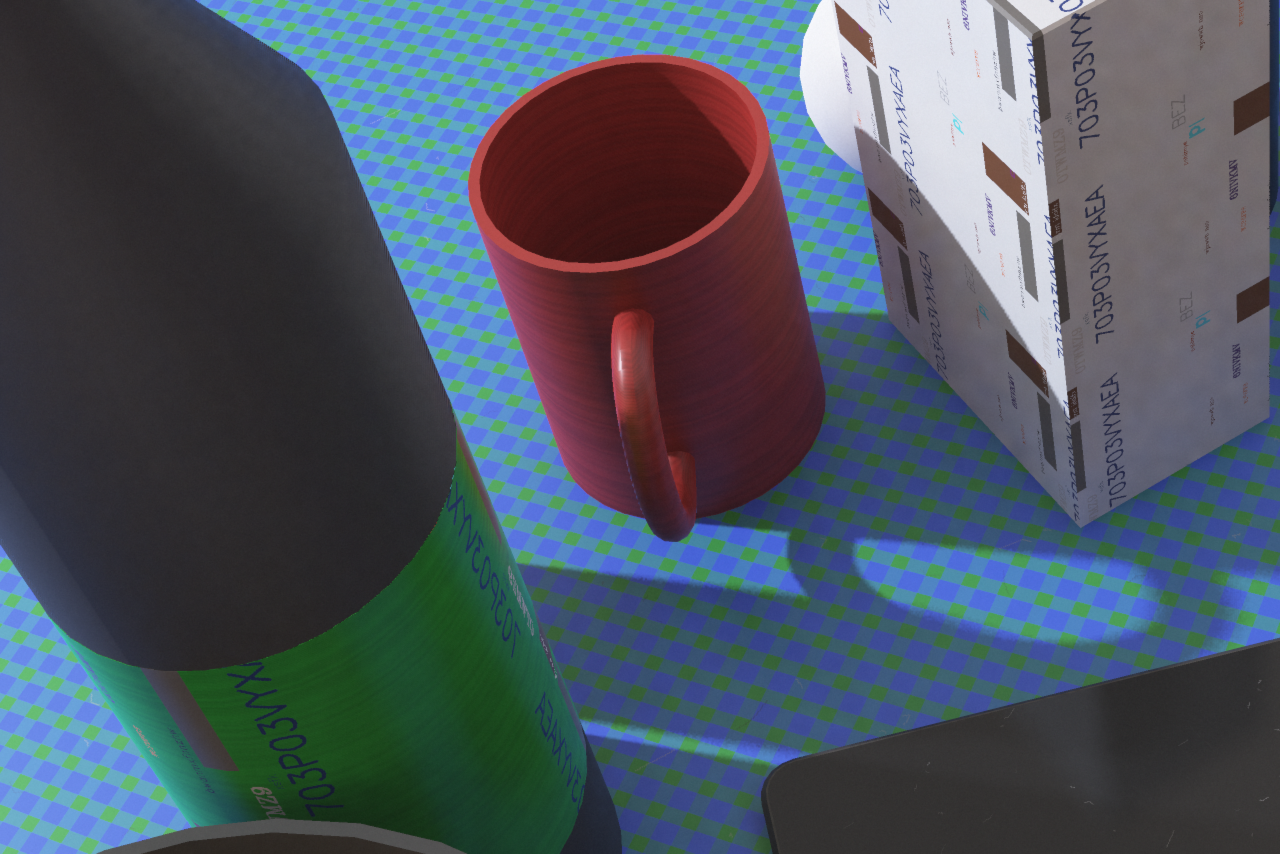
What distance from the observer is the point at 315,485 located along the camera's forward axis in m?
0.410

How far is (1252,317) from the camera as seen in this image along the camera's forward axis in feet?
1.906

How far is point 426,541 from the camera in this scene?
443mm

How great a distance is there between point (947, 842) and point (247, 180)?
25.3 cm

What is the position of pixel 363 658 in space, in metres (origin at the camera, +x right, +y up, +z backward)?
(-0.052, -0.043, -0.443)

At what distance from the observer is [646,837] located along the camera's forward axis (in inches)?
22.53

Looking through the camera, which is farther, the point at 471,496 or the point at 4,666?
the point at 4,666

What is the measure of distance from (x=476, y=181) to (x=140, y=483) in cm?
21.2

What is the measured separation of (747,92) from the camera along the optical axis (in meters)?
0.588

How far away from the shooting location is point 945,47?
52.3 centimetres

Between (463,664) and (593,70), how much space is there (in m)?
0.197

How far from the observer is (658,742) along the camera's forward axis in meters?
0.589

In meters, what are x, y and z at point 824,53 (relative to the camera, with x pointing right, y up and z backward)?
(0.051, 0.104, -0.658)

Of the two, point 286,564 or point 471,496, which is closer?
point 286,564

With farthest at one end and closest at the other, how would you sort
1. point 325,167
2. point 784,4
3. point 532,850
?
point 784,4, point 532,850, point 325,167

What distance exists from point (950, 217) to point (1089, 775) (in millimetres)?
137

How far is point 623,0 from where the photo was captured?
77.5cm

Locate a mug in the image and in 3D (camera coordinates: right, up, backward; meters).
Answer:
(663, 310), at (0.006, 0.028, -0.570)
